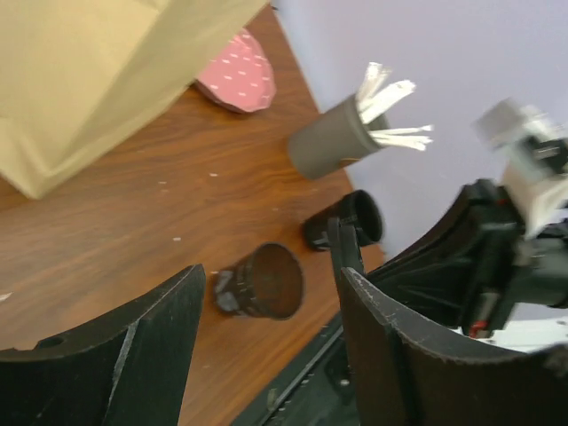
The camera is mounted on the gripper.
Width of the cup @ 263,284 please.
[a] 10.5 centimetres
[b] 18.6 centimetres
a
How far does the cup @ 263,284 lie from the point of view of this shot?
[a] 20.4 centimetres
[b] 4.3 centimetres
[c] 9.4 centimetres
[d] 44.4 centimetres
d
